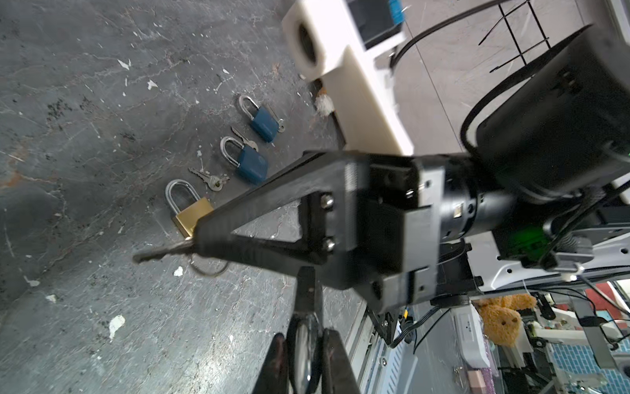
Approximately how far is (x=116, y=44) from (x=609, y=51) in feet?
1.107

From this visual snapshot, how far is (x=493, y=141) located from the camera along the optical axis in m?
0.146

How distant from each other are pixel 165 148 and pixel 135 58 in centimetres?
8.7

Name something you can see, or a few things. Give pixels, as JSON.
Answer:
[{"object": "brass padlock", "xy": [192, 217]}]

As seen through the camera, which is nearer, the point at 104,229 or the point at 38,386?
the point at 38,386

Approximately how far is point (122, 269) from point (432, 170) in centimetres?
20.7

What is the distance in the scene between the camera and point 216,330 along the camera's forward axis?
8.67 inches

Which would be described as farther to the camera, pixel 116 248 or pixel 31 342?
pixel 116 248

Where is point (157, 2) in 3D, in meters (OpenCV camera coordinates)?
(-0.175, -0.201, 0.288)

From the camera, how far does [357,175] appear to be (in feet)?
0.412

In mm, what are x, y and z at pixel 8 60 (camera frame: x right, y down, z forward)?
(-207, -86, 171)

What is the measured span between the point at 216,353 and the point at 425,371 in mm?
438

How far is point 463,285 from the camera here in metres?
0.381

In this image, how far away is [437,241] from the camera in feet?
0.391

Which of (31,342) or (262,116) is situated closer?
(31,342)

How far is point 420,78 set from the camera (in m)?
0.643

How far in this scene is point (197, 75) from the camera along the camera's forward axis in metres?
0.301

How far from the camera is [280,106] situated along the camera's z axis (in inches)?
16.33
